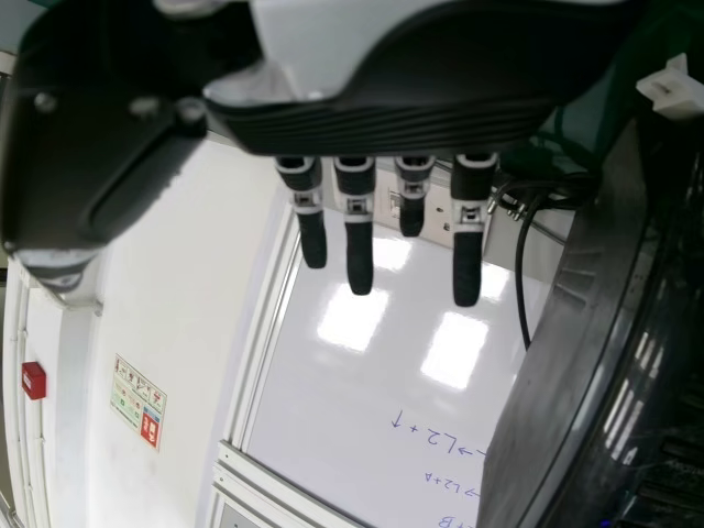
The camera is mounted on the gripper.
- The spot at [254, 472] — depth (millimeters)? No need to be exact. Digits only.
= 229
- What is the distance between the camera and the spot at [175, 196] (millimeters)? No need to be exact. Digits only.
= 245
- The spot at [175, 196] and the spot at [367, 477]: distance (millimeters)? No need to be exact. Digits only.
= 205
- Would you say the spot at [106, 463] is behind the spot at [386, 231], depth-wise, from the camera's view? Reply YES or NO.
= YES
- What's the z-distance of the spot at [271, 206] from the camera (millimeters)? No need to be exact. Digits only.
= 223
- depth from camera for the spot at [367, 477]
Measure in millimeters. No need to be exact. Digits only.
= 207
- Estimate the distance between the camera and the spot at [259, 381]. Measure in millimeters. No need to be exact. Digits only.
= 228
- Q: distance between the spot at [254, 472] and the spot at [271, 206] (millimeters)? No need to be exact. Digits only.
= 160
